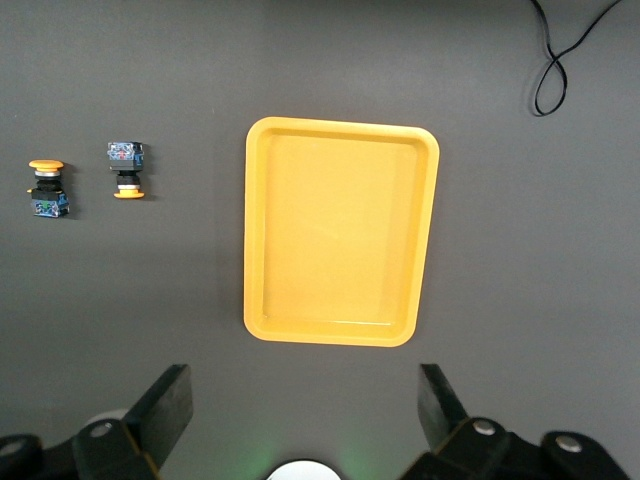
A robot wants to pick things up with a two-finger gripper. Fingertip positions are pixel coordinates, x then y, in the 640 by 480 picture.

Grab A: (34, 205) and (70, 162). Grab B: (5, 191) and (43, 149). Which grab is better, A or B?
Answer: A

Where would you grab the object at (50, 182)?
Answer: [[31, 185], [71, 190]]

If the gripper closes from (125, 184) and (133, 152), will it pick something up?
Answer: No

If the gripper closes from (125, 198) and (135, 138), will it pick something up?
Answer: Yes

